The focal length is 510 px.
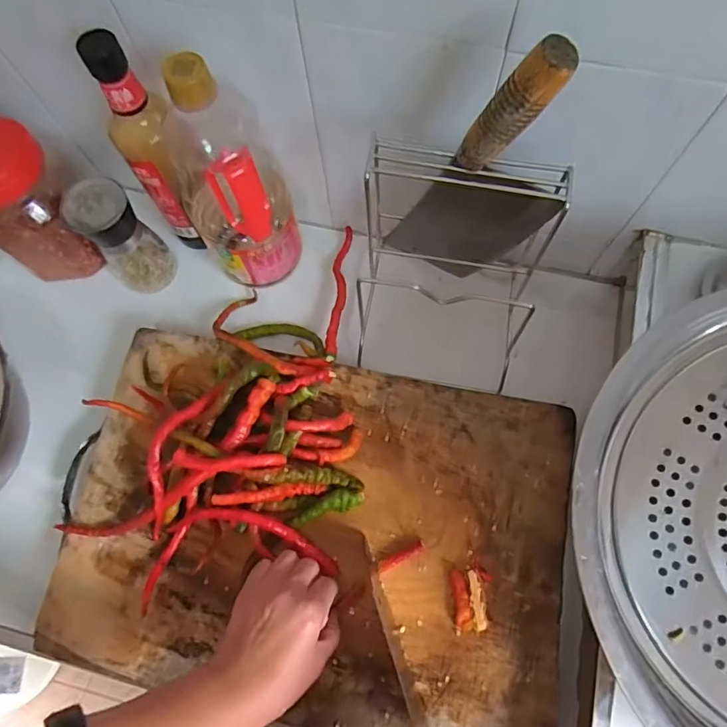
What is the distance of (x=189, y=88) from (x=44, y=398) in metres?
0.45

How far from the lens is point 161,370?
20.47 inches

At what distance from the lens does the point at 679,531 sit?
1.203ft

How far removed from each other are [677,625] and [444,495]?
198 mm

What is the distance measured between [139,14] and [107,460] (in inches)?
15.27

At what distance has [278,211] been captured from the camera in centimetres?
51.7

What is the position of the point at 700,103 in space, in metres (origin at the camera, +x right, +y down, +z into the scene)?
(0.235, -0.181, 0.359)

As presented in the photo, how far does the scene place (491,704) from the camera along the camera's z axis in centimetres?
42.2

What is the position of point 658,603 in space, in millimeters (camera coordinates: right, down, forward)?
(206, 168, 359)

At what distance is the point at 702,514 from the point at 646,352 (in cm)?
12.2

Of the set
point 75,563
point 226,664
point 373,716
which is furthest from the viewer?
point 75,563

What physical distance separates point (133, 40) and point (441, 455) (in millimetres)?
445

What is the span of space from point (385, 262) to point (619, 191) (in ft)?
0.79

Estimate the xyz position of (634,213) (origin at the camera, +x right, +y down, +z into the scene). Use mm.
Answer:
(251, -139, 477)

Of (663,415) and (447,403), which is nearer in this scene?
(663,415)

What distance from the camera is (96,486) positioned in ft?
1.61

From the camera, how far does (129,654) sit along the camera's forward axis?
0.45m

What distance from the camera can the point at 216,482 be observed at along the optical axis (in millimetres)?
480

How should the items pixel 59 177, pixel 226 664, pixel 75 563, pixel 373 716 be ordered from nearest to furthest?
1. pixel 226 664
2. pixel 373 716
3. pixel 75 563
4. pixel 59 177

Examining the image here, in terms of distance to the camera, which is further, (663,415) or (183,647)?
(183,647)

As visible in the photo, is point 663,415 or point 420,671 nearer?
point 663,415

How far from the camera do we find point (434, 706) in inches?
16.72

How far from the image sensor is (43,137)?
0.60m
